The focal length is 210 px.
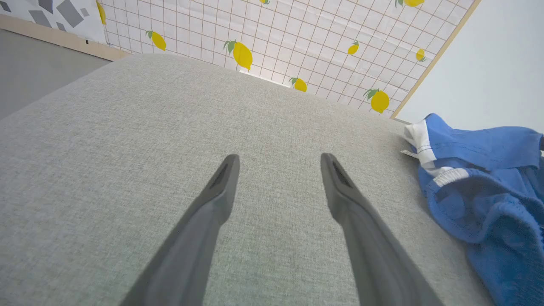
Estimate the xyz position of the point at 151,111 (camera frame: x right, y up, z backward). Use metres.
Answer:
(-0.130, 0.037, -0.229)

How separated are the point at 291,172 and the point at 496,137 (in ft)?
0.829

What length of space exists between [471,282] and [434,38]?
81.6 cm

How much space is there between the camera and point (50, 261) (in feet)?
0.373

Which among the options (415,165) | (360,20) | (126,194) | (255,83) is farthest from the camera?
(360,20)

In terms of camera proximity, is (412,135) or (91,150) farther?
(412,135)

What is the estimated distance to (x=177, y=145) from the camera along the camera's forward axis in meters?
0.199

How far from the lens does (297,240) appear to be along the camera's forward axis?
6.18 inches

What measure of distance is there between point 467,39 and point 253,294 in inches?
47.68

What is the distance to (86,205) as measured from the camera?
141 millimetres

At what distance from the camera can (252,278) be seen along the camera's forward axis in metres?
0.133

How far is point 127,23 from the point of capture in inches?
31.45

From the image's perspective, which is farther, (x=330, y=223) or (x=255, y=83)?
(x=255, y=83)

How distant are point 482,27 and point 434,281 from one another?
1.129 m

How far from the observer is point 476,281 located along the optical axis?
0.166 m

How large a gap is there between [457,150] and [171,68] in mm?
390

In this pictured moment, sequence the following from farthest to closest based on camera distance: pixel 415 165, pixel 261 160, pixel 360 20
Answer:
1. pixel 360 20
2. pixel 415 165
3. pixel 261 160

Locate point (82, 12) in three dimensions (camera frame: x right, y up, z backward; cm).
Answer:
(-74.2, 52.5, -78.6)

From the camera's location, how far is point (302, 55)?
793 millimetres

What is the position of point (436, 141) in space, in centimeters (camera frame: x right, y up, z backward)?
(19.5, 0.4, -24.2)

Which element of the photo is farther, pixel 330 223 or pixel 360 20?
pixel 360 20

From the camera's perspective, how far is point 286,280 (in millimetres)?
136

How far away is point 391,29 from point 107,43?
1111 millimetres
